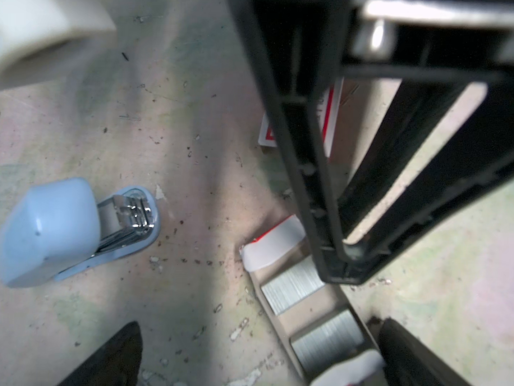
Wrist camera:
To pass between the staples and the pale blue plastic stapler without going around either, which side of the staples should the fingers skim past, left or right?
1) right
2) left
2)
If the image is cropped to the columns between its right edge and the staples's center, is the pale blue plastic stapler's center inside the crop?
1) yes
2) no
2)
